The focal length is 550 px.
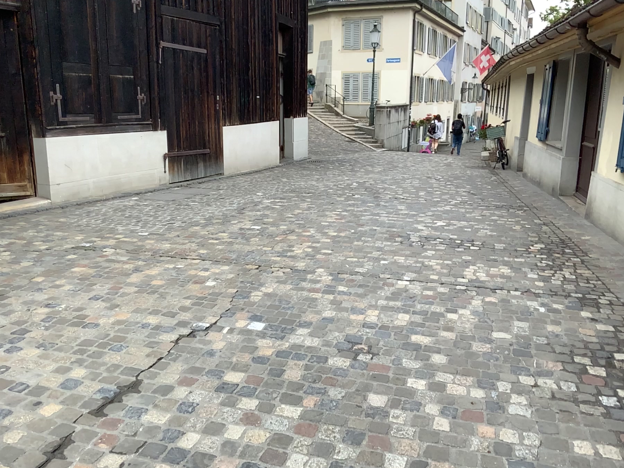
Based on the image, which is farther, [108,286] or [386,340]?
[108,286]

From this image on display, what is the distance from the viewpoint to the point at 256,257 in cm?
469

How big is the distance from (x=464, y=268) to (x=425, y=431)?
2374mm

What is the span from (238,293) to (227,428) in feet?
5.21

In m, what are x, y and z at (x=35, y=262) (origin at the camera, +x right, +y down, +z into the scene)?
(-2.29, 0.24, 4.57)

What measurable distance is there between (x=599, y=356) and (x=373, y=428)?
1.41m

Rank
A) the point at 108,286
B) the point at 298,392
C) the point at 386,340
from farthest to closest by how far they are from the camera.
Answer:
the point at 108,286 → the point at 386,340 → the point at 298,392

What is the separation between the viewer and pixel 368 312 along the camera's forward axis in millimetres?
3518

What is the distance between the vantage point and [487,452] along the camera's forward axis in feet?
7.07

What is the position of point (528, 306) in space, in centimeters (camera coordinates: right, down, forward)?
(142, 48, 362)

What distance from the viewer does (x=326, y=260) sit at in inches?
182

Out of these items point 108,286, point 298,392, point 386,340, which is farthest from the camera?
point 108,286

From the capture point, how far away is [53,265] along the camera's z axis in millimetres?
4491

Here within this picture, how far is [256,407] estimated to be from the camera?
2462mm

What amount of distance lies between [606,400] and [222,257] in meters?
3.09

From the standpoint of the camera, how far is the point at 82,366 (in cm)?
281

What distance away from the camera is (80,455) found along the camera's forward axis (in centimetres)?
213

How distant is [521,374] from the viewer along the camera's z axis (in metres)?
2.73

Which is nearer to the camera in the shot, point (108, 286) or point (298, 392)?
point (298, 392)

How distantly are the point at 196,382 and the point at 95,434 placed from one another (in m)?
0.54

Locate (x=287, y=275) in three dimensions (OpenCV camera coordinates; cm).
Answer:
(-19, 32, 422)

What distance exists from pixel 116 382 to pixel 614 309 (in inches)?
120
